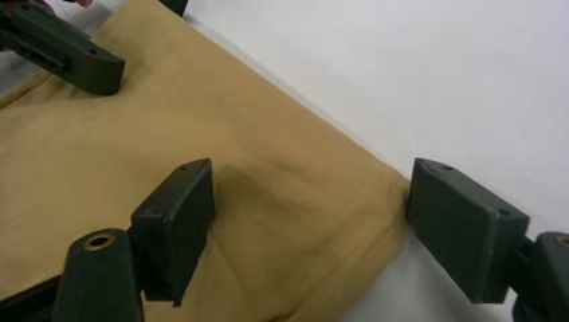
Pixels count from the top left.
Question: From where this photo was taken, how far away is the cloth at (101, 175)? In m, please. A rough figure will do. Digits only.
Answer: 0.13

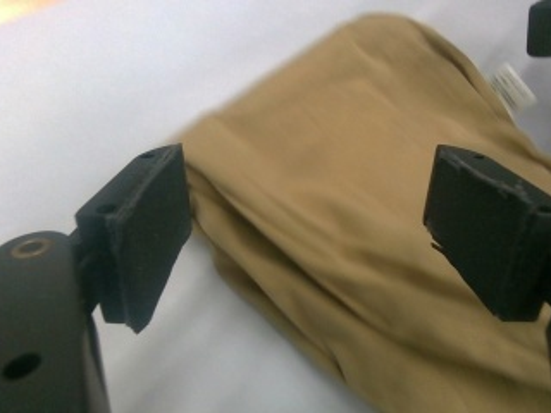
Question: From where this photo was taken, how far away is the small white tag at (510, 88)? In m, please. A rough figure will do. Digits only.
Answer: 0.21

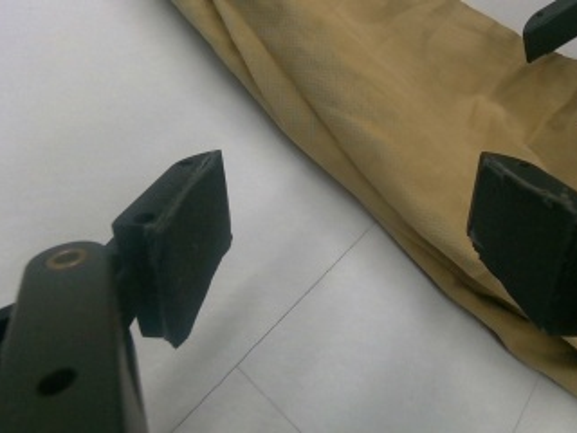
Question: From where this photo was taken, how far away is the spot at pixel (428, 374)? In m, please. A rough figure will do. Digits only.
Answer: 0.15

